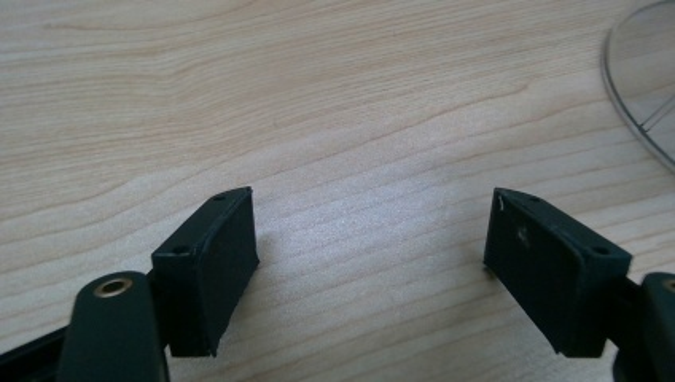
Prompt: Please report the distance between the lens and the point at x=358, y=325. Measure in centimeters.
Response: Approx. 9.7 cm.

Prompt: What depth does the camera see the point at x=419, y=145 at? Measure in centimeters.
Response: Approx. 12.7 cm.

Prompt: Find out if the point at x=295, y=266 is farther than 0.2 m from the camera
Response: No.

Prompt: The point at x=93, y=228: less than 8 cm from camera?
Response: No.

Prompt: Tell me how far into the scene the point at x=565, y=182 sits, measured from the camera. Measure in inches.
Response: Approx. 4.7 in.

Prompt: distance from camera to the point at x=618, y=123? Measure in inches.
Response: Approx. 5.3 in.

